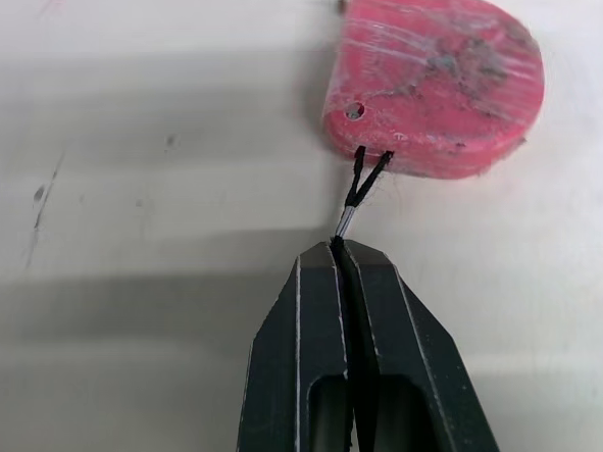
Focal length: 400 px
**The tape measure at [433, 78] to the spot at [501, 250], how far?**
Somewhere around 5.0 cm.

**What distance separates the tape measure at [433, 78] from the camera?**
Around 10.9 cm.

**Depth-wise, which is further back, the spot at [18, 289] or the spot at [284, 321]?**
It would be the spot at [18, 289].

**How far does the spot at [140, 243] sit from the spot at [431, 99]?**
Close to 8.7 cm.

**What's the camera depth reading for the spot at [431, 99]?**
Its depth is about 10.6 cm.

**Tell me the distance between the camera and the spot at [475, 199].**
The depth is 10.9 cm.

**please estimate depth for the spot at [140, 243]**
Estimated at 10.7 cm.

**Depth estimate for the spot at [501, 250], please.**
Approximately 10.6 cm.

